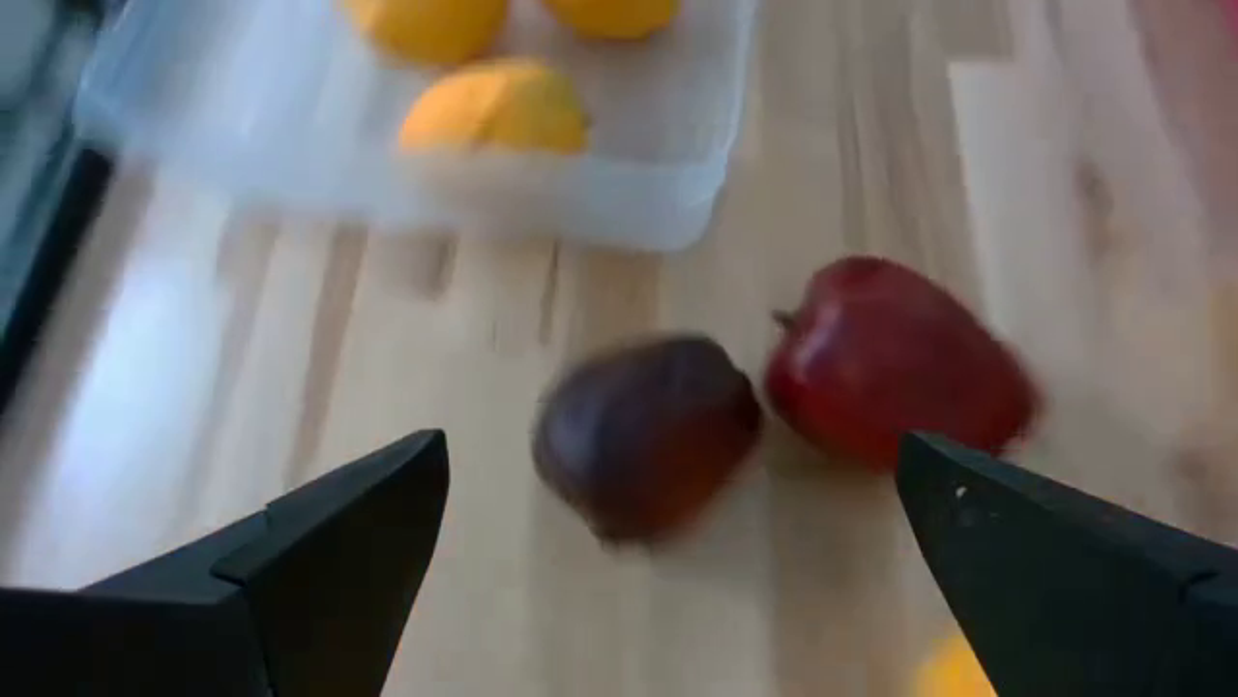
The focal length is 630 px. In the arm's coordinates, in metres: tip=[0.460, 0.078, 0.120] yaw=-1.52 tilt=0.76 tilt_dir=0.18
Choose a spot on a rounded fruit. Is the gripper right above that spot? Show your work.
Rounded fruit: pixel (645, 436)
Where the gripper would land: (695, 544)
Error right in the image ~ -0.013 m
Error up in the image ~ 0.025 m
Image right, in the arm's axes = (cos(yaw), sin(yaw)) = (cos(-1.52), sin(-1.52)) = (0.051, -0.999)
Image up, in the arm's axes = (-sin(yaw), cos(yaw)) = (0.999, 0.051)
Move = error right * image right + error up * image up = -0.013 * (0.051, -0.999) + 0.025 * (0.999, 0.051) = (0.024, 0.014) m
Target = tip + move = (0.460, 0.078) + (0.024, 0.014) = (0.484, 0.092) m
Length of the move = sqrt(0.024**2 + 0.014**2) = 0.028 m
Lined up (within 0.02 m)? 0.028 >= 0.02, so no
